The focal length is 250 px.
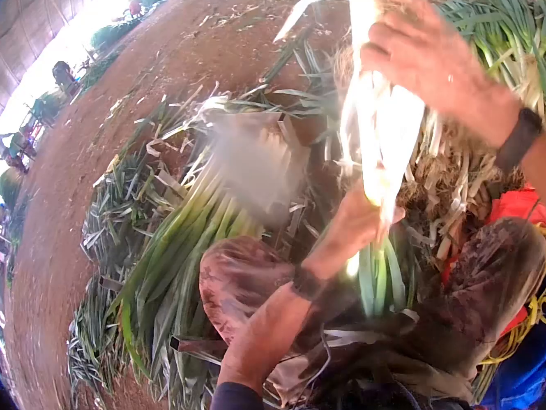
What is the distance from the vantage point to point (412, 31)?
0.157m

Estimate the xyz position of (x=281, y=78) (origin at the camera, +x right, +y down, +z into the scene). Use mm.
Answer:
(16, -736, 1351)

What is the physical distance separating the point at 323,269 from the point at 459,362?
13.69 inches

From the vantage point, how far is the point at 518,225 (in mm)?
262

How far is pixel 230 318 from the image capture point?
1.451ft

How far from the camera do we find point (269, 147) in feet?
2.574

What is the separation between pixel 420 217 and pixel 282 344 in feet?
2.055

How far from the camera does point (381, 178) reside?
0.940ft

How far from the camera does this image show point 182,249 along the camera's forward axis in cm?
63.2

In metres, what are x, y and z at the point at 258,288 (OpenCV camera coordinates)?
(-0.031, 0.145, 0.429)

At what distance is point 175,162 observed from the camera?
141.1cm

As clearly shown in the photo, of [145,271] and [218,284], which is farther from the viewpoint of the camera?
[145,271]

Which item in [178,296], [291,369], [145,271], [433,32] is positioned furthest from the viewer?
[145,271]

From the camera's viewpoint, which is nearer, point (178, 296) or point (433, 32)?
point (433, 32)

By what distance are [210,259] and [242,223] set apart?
0.217 m

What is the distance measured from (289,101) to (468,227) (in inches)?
39.94

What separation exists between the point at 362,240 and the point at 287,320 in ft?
0.493

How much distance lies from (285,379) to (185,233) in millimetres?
427

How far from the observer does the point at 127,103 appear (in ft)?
7.419

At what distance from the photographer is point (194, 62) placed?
6.359 feet

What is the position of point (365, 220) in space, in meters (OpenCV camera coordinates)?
(0.118, 0.020, 0.308)

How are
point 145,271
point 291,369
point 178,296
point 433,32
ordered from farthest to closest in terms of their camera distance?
point 145,271, point 178,296, point 291,369, point 433,32
